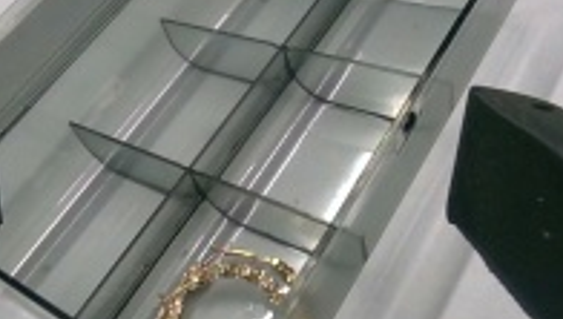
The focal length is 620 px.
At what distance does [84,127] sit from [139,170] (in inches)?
1.00

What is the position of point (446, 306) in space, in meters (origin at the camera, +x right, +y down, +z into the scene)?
(0.045, 0.041, 0.181)

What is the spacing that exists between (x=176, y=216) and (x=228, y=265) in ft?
0.076

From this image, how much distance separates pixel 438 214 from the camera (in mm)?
200

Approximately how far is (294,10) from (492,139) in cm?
18.8

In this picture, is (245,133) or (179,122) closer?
(245,133)

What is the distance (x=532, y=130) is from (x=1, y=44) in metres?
0.290

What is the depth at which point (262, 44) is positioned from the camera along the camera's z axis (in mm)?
228

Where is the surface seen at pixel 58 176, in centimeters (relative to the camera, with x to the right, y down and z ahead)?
(-8.4, 0.7, 22.6)

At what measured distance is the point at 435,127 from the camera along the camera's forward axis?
0.206m

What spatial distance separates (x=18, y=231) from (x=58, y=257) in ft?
0.062

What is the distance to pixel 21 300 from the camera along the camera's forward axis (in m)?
0.210

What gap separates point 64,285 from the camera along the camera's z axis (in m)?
0.208

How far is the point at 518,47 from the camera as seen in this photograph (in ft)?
0.774

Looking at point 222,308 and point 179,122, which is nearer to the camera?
point 222,308

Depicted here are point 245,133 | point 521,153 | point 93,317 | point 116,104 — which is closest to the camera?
point 521,153

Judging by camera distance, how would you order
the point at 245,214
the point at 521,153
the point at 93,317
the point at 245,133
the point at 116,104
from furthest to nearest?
the point at 116,104
the point at 245,133
the point at 245,214
the point at 93,317
the point at 521,153

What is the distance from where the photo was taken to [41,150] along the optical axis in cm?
21.6

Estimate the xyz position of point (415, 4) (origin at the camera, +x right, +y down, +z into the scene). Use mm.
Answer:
(52, -62, 260)

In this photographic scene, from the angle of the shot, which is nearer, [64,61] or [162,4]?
[64,61]

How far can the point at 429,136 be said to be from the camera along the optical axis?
202 mm

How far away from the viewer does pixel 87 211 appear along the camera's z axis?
0.743 ft

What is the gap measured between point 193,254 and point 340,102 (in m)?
0.079
